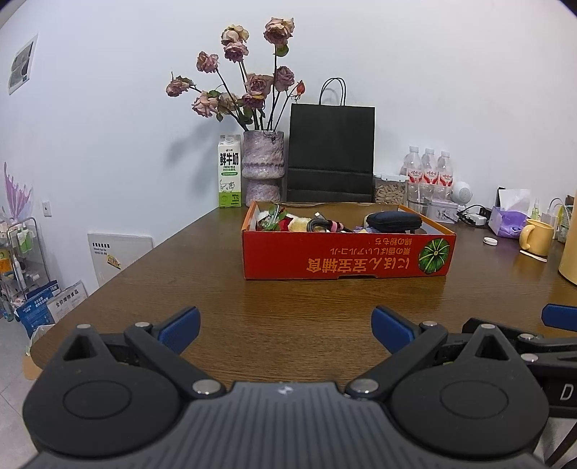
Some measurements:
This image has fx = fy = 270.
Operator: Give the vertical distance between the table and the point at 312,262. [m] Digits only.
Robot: 0.031
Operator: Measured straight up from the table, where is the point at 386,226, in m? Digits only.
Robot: 0.070
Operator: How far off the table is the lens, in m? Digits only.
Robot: 0.178
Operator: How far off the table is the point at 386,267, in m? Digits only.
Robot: 0.022
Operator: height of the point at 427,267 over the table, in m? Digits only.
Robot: 0.019
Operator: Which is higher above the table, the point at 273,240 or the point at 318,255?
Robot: point at 273,240
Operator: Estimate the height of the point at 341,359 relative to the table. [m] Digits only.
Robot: 0.000
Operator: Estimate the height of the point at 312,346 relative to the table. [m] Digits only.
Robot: 0.000
